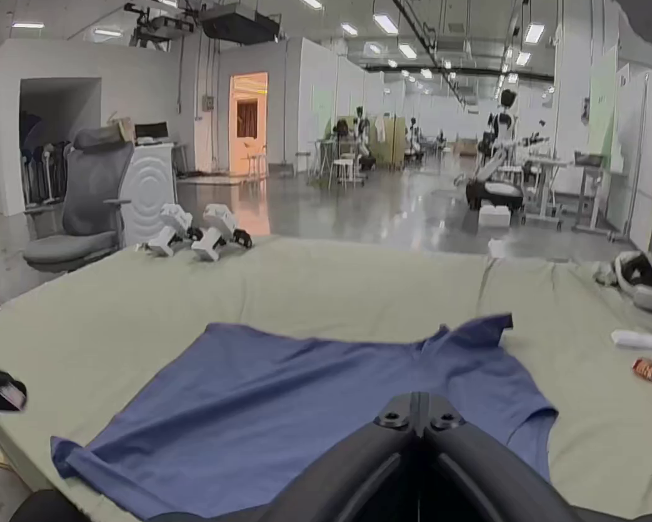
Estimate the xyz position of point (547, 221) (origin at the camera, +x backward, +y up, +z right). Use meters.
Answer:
(-3.594, 0.467, 2.577)

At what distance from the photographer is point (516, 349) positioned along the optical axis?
61.0 cm

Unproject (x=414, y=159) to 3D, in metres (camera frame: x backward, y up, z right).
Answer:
(-7.442, 2.242, 1.894)

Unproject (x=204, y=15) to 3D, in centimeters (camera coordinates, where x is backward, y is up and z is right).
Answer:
(-588.2, 475.4, -274.9)

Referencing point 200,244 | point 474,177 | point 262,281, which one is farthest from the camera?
point 474,177

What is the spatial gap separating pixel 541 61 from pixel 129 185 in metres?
7.971

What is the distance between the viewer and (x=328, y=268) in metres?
1.086

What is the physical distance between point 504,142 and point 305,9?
608.7 cm

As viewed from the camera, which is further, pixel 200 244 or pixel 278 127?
pixel 278 127

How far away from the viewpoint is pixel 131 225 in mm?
2679

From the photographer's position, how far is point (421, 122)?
289.42 inches

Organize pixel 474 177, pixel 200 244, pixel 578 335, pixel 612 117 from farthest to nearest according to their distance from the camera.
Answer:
pixel 474 177, pixel 612 117, pixel 200 244, pixel 578 335

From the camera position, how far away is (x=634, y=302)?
0.683 metres

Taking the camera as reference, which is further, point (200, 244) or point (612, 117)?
point (612, 117)

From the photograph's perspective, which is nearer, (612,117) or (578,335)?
(578,335)

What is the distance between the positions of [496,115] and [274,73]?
5.301 m

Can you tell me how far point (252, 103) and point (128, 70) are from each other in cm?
294.1

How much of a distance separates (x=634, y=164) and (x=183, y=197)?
6.267m

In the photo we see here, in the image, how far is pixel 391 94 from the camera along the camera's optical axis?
24.417ft

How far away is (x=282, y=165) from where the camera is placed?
758.9 cm

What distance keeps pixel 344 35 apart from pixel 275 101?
2.299 meters

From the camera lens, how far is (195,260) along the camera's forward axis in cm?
120.8

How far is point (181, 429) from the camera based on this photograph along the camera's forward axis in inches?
18.47
